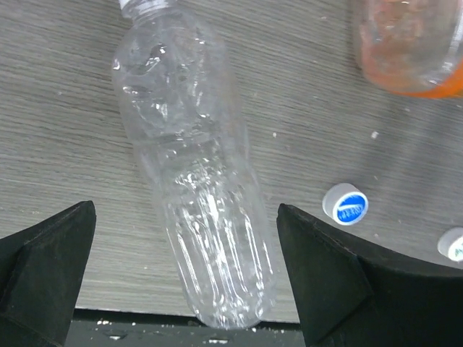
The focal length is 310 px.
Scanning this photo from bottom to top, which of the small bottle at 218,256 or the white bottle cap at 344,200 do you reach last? the white bottle cap
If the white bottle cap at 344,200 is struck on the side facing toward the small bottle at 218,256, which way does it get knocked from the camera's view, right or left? right
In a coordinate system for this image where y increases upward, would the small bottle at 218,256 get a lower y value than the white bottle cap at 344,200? yes
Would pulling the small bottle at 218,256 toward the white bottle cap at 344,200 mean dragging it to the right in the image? yes
